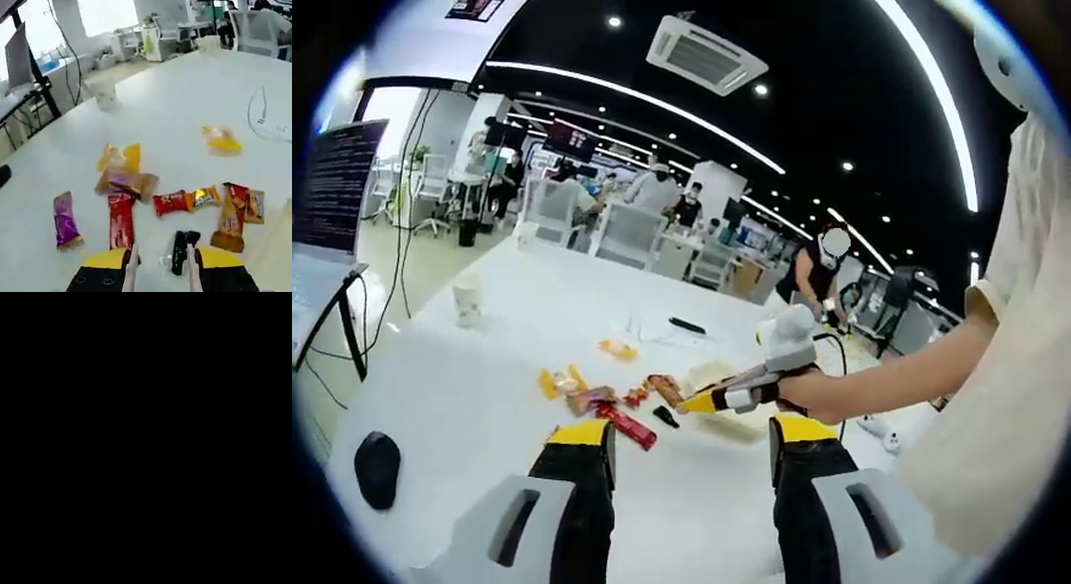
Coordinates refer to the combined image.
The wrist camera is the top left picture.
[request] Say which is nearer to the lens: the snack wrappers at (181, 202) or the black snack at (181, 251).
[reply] The closer one is the black snack.
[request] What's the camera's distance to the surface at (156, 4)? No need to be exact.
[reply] Somewhere near 4.57 meters.
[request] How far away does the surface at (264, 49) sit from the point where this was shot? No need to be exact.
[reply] 1.35 meters or so.
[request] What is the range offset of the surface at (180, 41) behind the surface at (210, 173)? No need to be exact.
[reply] Close to 2.85 meters.
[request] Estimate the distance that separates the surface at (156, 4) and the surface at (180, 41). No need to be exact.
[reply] Looks like 2.83 meters.
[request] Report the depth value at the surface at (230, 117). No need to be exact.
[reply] I'd estimate 0.34 meters.
